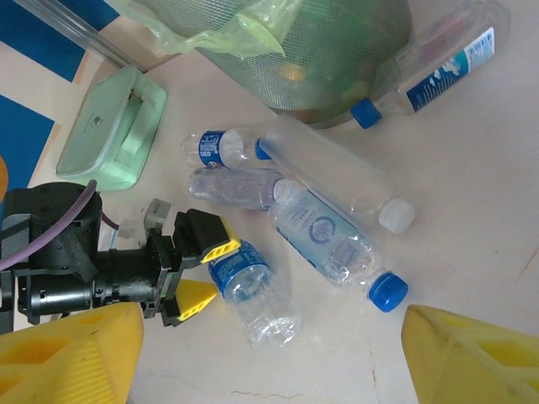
gripper has to go right for the blue-capped bottle seen at (253,290)?
=> No.
In the picture from the camera on the wrist, what's the up/down difference between the pale blue label seen at (477,52) and the gripper's direction line? Measure in centimetres. A rough figure will do.
=> 6 cm up.
How far sideways must you move the gripper to be aligned with the pale blue label seen at (477,52)? Measure in centimetres. A rough figure will do.
=> 20 cm right.
How far does the hand have to reach forward to get level with the blue-capped bottle seen at (253,290)? Measure in centimetres. A rough figure will do.
=> 22 cm.
Ignoring left-right and up-down, how far ahead of the fingers along the tool axis is the pale blue label seen at (477,52)? Measure in centimetres. A rough figure will do.
=> 28 cm.
